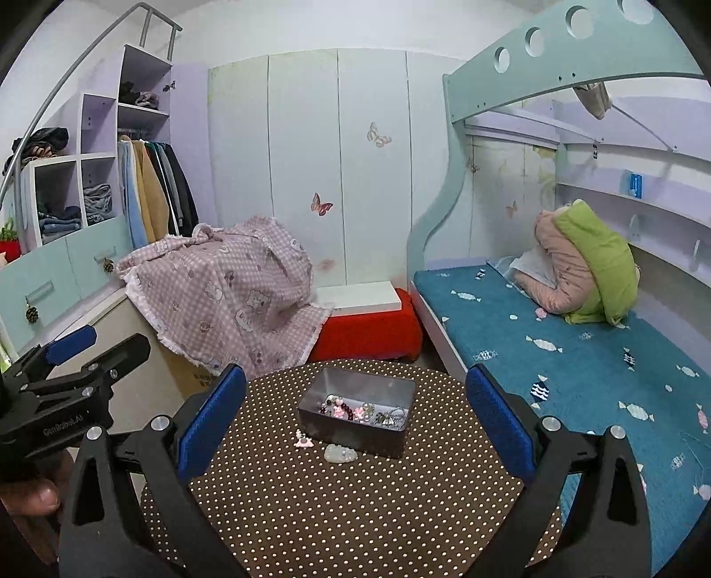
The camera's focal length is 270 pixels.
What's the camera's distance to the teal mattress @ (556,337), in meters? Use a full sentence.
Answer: The teal mattress @ (556,337) lies at roughly 0.921 m from the camera.
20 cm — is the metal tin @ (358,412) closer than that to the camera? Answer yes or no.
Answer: No.
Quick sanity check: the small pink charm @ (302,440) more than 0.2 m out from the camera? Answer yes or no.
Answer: Yes.
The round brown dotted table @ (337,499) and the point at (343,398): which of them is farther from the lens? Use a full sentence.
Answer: Of the round brown dotted table @ (337,499) and the point at (343,398), the one with the larger depth is the point at (343,398).
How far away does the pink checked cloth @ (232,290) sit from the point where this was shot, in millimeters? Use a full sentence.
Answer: The pink checked cloth @ (232,290) lies at roughly 897 mm from the camera.
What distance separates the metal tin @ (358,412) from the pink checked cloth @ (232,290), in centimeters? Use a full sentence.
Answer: The metal tin @ (358,412) and the pink checked cloth @ (232,290) are 69.5 cm apart.
